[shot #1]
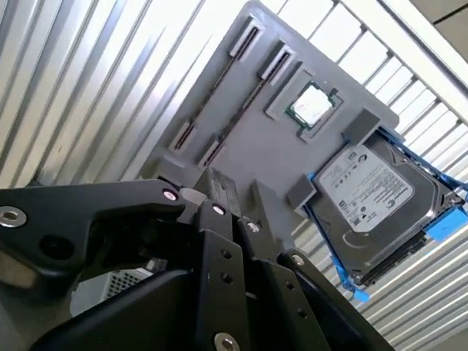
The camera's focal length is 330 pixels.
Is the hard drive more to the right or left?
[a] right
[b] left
[a]
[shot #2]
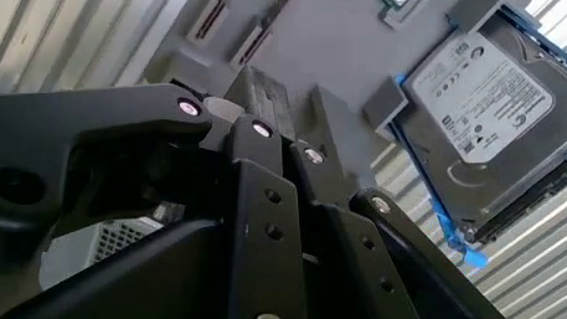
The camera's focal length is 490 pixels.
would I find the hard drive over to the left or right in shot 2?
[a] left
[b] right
[b]
